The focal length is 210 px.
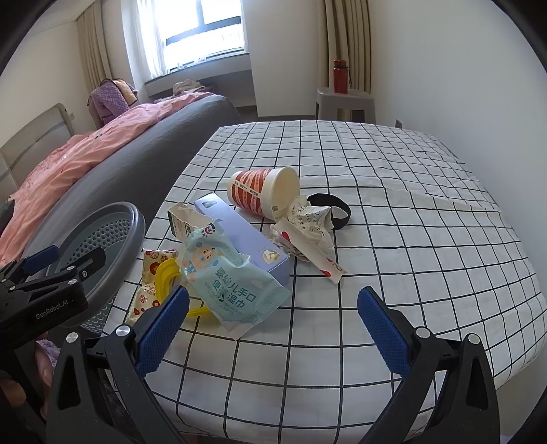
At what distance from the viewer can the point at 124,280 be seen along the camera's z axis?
0.22 m

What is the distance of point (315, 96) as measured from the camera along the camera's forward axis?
163.0cm

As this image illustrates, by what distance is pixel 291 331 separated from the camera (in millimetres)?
176

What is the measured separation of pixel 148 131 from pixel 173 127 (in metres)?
0.10

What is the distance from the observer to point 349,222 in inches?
10.39

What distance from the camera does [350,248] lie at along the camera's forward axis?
0.24m

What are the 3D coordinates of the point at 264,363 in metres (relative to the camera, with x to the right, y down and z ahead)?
(-0.008, 0.116, 0.155)

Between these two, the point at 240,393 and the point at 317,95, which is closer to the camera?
the point at 240,393

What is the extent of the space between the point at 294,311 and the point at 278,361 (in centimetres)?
5.2

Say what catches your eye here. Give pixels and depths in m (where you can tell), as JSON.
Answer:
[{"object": "grey perforated bin", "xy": [103, 239], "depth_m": 0.360}, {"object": "black band", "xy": [338, 208]}, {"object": "lilac box", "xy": [246, 239], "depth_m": 0.204}, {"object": "checked tablecloth", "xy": [376, 212], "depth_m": 0.272}, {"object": "tipped red-and-white paper cup", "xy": [263, 195], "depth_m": 0.238}, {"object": "light-blue wet-wipe pack", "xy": [232, 290], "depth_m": 0.158}]

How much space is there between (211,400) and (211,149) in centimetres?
47.0

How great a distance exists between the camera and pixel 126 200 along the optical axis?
0.48 metres

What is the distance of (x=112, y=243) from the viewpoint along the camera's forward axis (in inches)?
14.85

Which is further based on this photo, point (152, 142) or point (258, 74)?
point (258, 74)

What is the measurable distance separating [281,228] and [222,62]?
2302 millimetres

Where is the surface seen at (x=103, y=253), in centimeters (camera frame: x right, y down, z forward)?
(-14.9, 2.1, 13.8)

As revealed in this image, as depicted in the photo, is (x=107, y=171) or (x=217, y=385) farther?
(x=107, y=171)

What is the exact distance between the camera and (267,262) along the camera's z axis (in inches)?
7.18
